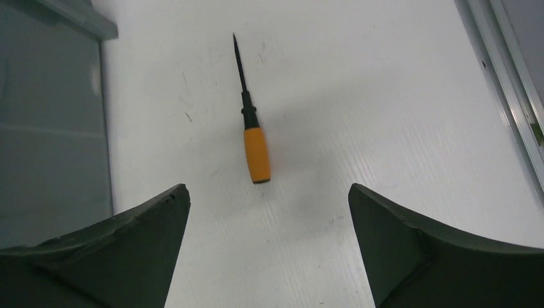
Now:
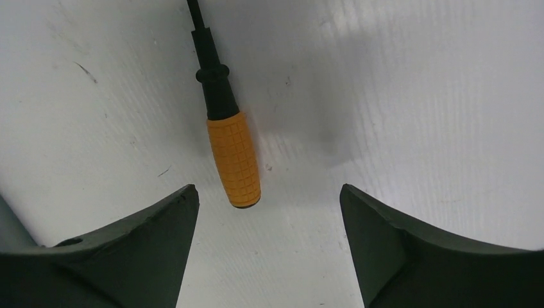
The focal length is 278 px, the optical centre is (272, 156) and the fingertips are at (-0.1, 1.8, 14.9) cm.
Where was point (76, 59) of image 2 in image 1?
[185, 110]
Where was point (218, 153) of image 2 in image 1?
[246, 149]
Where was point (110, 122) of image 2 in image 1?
[192, 142]
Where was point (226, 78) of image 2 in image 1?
[254, 112]
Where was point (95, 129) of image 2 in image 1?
[183, 147]
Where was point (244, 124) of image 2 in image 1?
[261, 134]
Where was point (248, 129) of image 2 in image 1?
[263, 138]
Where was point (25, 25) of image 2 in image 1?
[168, 97]
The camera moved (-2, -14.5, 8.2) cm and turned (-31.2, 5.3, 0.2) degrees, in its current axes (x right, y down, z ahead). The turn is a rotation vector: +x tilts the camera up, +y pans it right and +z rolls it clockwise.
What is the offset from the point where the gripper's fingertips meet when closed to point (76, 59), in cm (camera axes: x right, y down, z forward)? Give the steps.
In image 1: (185, 110)
Lens distortion: small
With the camera's turn undone = (185, 110) rotated by (31.2, -5.3, -0.2) degrees = (123, -89)
Parallax in y = -89 − 59 = -148 px
Pixels from centre = -89 − 156 = -245 px
Depth = (focal length × move down − pixels from centre × move ahead) / parallax = (278 × (-14.5) − (-245) × 8.2) / (-148) = (-4031 − (-2009)) / (-148) = -2022 / (-148) = 13.7 cm
Right of the camera = (x − centre x) × depth / focal length = (76 − 272) × 13.7 / 278 = -9.7 cm
Down from the camera = (y − centre y) × depth / focal length = (59 − 156) × 13.7 / 278 = -4.8 cm
From the fingertips = (right, down, depth) − fingertips = (-9.7, -4.8, 13.7) − (-0.1, 1.8, 14.9) = (-9.6, -6.6, -1.2) cm
Would closing now pinch that exact spot? no
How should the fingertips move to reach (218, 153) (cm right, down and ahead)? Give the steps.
In image 1: (246, 149)
Lens distortion: small
With the camera's turn undone = (246, 149) rotated by (31.2, -5.3, -0.2) degrees = (211, -24)
Parallax in y = -24 − 153 = -177 px
Pixels from centre = -24 − 156 = -180 px
Depth = (focal length × move down − pixels from centre × move ahead) / parallax = (278 × (-14.5) − (-180) × 8.2) / (-177) = (-4031 − (-1476)) / (-177) = -2555 / (-177) = 14.4 cm
Right of the camera = (x − centre x) × depth / focal length = (218 − 272) × 14.4 / 278 = -2.8 cm
Down from the camera = (y − centre y) × depth / focal length = (153 − 156) × 14.4 / 278 = -0.2 cm
From the fingertips = (right, down, depth) − fingertips = (-2.8, -0.2, 14.4) − (-0.1, 1.8, 14.9) = (-2.7, -2.0, -0.5) cm
Would closing now pinch that exact spot? maybe
